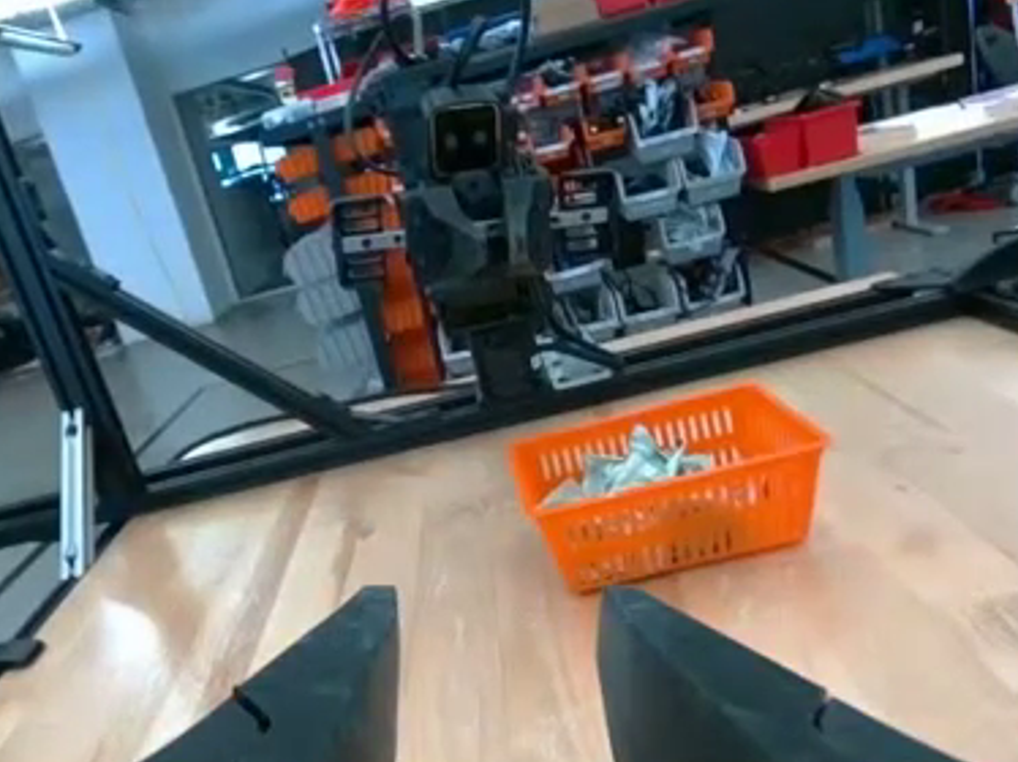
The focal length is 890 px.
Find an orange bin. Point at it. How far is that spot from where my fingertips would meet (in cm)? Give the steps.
Where the fingertips would meet: at (498, 620), depth: about 10.9 cm
Orange bin: at (673, 523), depth: about 43.9 cm
Ahead = object depth - fingertip depth = 43.9 - 10.9 = 33.0 cm
Right of the fingertips: about 11.9 cm
Down from the fingertips: about 0.8 cm
Total distance = sqrt(ahead^2 + right^2 + down^2) = sqrt(33.0^2 + 11.9^2 + 0.8^2) = 35.1 cm
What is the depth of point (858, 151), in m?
2.061
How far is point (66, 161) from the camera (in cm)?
496.6
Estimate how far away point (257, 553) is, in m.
0.633
